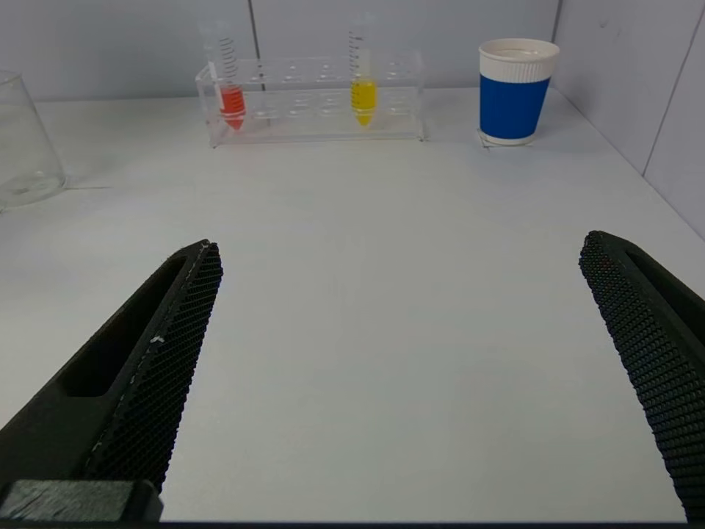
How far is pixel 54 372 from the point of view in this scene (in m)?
0.284

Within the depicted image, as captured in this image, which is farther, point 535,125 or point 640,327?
point 535,125

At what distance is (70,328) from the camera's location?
31.3cm

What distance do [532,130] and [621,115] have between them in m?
0.086

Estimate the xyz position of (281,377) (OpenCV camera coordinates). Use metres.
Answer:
(-0.040, 0.064, 0.272)

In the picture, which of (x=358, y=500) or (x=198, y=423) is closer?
(x=358, y=500)

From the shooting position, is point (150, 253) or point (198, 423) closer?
point (198, 423)

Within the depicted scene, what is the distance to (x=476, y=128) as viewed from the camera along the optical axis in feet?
1.777

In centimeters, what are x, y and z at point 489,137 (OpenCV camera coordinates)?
(14.6, -13.4, 50.5)

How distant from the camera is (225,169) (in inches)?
19.19

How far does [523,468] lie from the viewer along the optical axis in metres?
0.220

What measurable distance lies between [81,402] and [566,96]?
2.181 ft

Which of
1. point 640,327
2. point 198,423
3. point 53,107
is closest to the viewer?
point 640,327

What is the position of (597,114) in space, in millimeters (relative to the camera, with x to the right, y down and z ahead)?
(275, -168, 529)

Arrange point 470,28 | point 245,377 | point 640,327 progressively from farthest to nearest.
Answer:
point 470,28 > point 245,377 > point 640,327

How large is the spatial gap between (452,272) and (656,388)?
0.251 metres

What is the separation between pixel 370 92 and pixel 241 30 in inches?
9.71

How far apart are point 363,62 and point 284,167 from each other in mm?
136

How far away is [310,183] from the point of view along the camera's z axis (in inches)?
17.94

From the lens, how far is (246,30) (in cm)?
63.7

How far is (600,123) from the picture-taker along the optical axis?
1.710 feet

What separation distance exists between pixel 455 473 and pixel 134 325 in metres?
0.177

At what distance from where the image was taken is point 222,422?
0.820 feet
